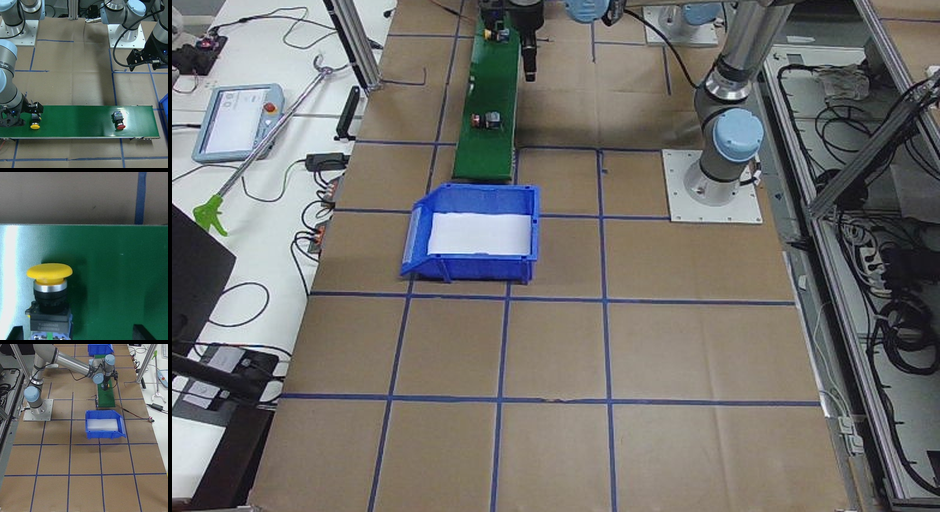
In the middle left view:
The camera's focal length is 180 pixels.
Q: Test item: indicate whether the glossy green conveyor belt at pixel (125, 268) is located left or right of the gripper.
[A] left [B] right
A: B
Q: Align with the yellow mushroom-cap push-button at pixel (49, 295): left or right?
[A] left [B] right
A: A
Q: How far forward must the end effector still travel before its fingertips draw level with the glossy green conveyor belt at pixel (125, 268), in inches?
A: 0.5in
